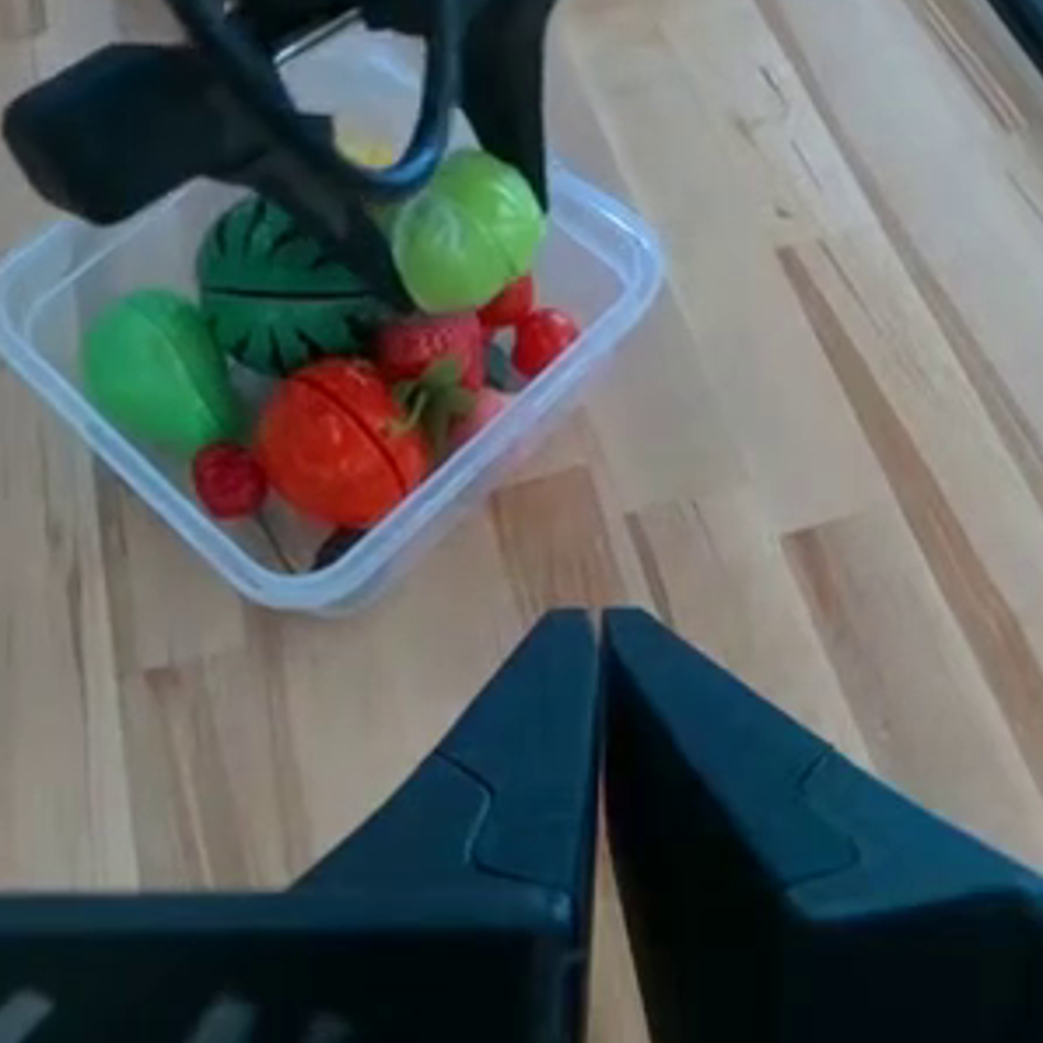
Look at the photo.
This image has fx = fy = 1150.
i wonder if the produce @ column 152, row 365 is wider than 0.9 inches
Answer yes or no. yes
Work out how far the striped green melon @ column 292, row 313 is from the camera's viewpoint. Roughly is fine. The camera sees the striped green melon @ column 292, row 313 at a depth of 14 inches.
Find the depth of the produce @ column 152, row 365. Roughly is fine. From the lens, the produce @ column 152, row 365 is about 15 inches away.
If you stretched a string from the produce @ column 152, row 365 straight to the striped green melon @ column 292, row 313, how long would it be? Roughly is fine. The estimated distance from the striped green melon @ column 292, row 313 to the produce @ column 152, row 365 is 2 inches.
